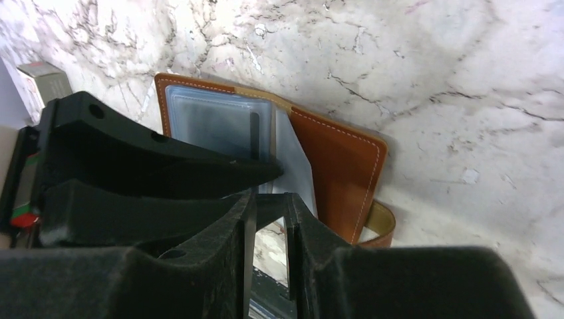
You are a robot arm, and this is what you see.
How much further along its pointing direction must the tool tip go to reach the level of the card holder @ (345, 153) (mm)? 24 millimetres
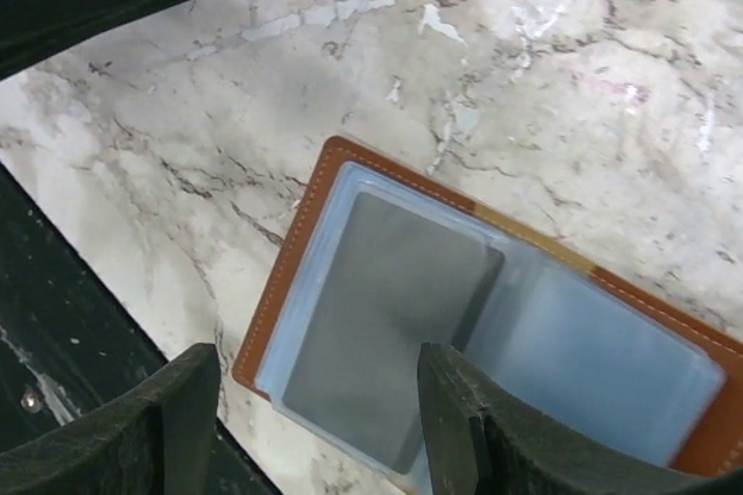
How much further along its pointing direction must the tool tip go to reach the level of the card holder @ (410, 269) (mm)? 49 millimetres
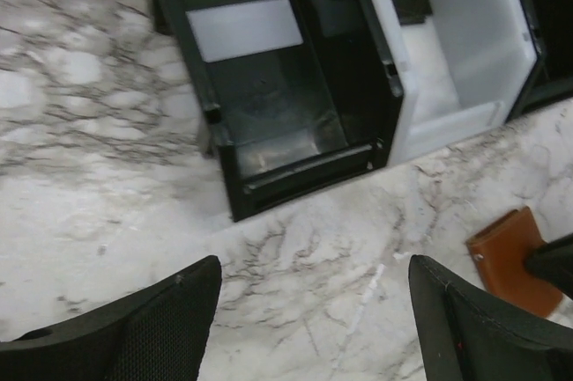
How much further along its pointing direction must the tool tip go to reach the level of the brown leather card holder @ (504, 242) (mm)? 120 millimetres
